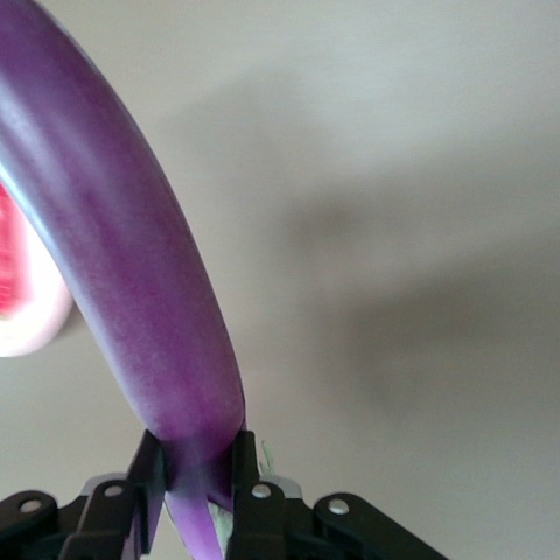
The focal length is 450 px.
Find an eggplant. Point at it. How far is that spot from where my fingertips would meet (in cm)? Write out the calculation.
Where the fingertips would meet: at (198, 456), depth: about 16.4 cm
Eggplant: at (44, 119), depth: about 9.9 cm
Forward = object depth - fingertip depth = 9.9 - 16.4 = -6.5 cm
Right of the fingertips: about -3.0 cm
Down from the fingertips: about -9.9 cm
Straight-line distance = sqrt(forward^2 + right^2 + down^2) = sqrt((-6.5)^2 + (-3.0)^2 + (-9.9)^2) = 12.2 cm
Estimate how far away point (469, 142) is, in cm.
24.3
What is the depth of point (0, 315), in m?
0.38
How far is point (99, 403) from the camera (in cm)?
38.9
